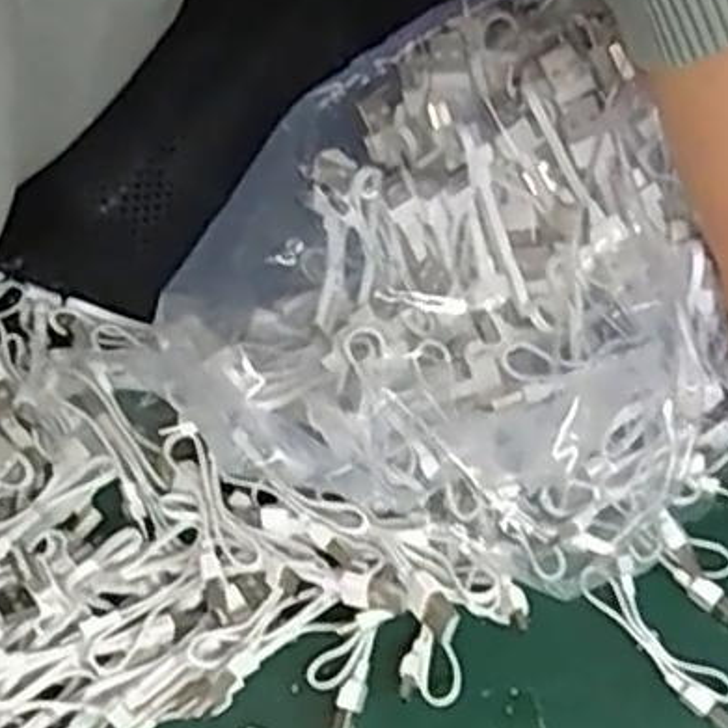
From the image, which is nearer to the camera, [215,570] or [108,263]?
[215,570]

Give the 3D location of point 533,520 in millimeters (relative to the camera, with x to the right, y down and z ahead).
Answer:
(59, 55, 372)

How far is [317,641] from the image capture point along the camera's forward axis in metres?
0.380

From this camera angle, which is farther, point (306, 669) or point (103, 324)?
point (103, 324)

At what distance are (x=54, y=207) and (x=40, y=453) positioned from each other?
0.296 feet

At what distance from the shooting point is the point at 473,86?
363mm

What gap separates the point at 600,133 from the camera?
0.350 meters

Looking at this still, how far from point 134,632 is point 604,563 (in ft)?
0.542

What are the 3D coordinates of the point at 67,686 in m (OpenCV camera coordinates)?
(-0.102, 0.112, 0.379)

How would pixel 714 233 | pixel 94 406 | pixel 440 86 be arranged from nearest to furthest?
1. pixel 714 233
2. pixel 440 86
3. pixel 94 406

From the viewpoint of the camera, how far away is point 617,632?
373 mm

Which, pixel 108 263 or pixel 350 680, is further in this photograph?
pixel 108 263

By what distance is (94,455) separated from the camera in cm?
39.9

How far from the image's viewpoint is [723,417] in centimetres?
38.0

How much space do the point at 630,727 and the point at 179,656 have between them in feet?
0.515

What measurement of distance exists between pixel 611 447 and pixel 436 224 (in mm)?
100

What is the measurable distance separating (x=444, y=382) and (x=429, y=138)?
0.084 m

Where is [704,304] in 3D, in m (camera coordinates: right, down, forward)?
(0.113, -0.020, 0.351)

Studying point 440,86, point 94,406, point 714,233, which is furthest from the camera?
point 94,406

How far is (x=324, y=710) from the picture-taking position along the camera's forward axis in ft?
1.242

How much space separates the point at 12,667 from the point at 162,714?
52 millimetres

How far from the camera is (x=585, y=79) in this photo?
357 millimetres

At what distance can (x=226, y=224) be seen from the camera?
36.4cm
